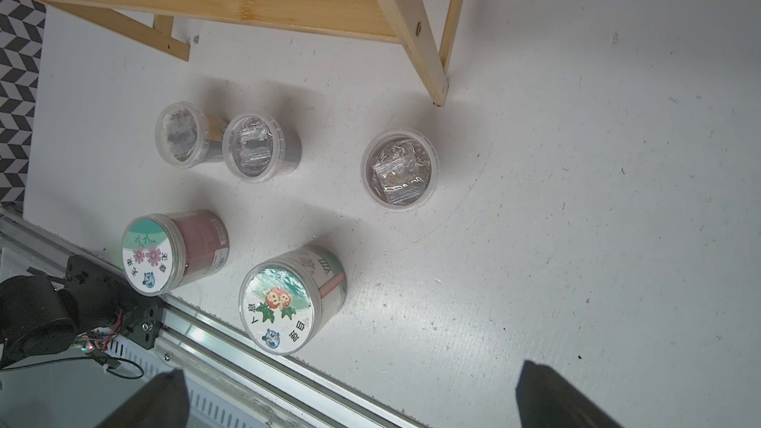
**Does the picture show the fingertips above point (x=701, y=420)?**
Yes

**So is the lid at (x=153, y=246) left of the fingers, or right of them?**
Left

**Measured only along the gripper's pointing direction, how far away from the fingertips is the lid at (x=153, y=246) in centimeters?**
Approximately 23.6 cm

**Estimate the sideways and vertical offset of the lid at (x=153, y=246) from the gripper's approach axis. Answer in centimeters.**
Left by 19.1 cm, then down by 13.0 cm

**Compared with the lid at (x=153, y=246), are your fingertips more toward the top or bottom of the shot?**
Bottom

